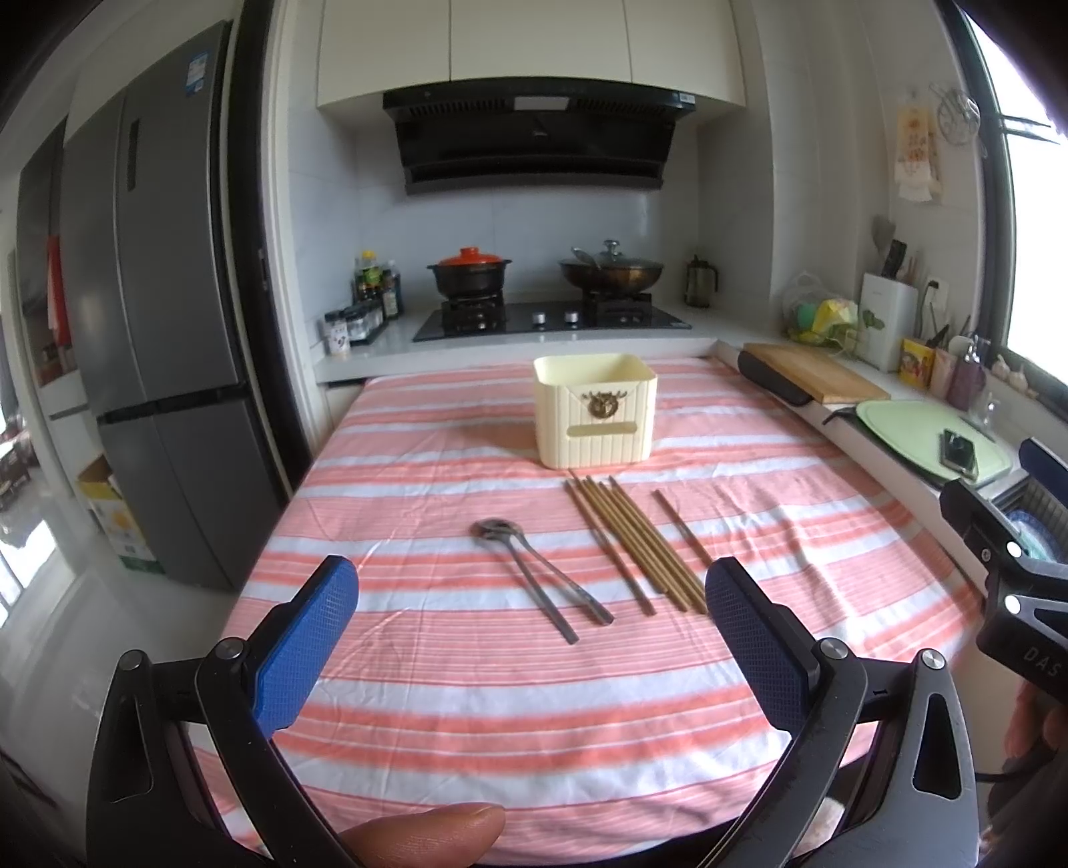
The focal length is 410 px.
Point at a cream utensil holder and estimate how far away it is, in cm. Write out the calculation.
Position in the image: (595, 402)
Edge pixels: (535, 412), (653, 409)
Size in the image = sqrt((653 - 535)^2 + (412 - 409)^2) = 118 px
Real size ≈ 15.9 cm
Distance = focal length * real size / size in the image = 410 * 15.9 / 118 = 55.2 cm
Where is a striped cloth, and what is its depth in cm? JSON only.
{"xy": [628, 740], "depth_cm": 23.7}
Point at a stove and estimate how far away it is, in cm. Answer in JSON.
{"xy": [461, 318], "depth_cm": 112.7}
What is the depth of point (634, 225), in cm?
133.5
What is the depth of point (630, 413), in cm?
53.8
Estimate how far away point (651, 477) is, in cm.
54.3
